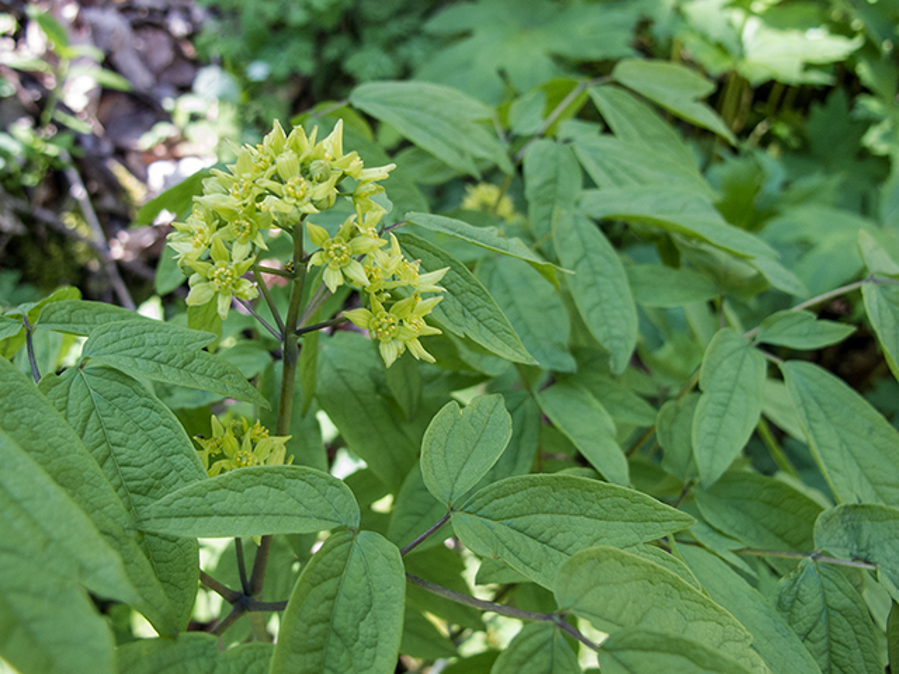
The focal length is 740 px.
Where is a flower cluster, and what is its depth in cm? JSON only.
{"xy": [290, 205], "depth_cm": 13.9}
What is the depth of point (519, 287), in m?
0.205
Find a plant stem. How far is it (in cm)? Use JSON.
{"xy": [500, 608], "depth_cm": 13.4}
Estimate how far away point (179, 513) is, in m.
0.120
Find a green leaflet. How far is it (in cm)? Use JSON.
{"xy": [136, 461], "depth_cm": 13.3}
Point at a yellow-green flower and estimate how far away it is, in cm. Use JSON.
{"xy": [398, 326], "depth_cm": 15.2}
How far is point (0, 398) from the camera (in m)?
0.118
